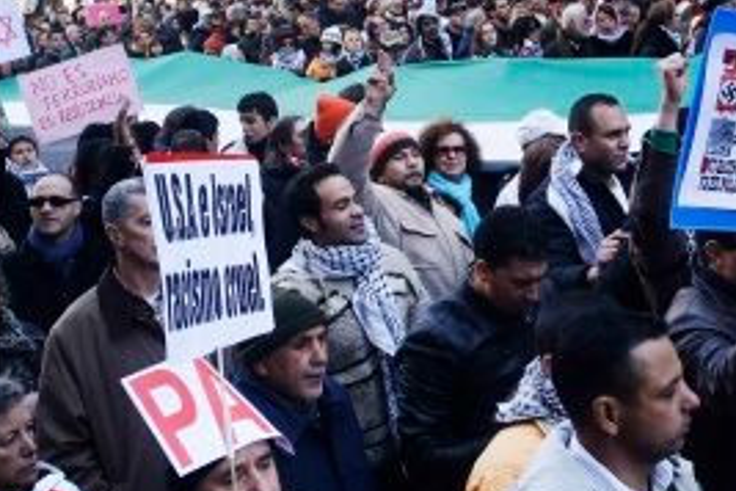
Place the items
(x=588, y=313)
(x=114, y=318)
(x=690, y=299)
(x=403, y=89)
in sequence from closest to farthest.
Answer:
(x=588, y=313)
(x=690, y=299)
(x=114, y=318)
(x=403, y=89)

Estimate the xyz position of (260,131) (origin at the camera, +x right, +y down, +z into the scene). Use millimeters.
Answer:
(-594, -641, 8467)

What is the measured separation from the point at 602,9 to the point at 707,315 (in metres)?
7.98

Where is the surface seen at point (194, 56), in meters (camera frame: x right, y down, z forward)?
(-1.54, -1.69, 13.54)

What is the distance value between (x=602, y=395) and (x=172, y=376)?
0.86m

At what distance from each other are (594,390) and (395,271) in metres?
2.28

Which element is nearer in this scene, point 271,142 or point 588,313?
point 588,313

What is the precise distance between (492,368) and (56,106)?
522 cm

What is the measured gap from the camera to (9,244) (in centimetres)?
767

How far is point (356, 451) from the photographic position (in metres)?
3.98

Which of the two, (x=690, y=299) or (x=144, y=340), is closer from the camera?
(x=690, y=299)

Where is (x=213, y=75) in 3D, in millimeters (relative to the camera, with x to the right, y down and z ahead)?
(-1292, -1433, 12805)

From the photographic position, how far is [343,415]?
3981 mm

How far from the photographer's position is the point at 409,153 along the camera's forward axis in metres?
5.95

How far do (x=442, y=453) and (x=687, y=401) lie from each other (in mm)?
1271

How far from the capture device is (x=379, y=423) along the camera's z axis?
4464 millimetres

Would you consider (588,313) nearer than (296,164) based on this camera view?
Yes

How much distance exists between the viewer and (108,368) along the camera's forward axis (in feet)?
14.4

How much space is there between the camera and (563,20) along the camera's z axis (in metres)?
11.3

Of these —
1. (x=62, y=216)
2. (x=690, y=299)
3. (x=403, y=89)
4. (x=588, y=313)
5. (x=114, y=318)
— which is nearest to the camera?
(x=588, y=313)

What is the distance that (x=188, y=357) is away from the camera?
3.10 m

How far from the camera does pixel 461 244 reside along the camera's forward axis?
19.3ft

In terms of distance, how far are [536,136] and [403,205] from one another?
38.6 inches
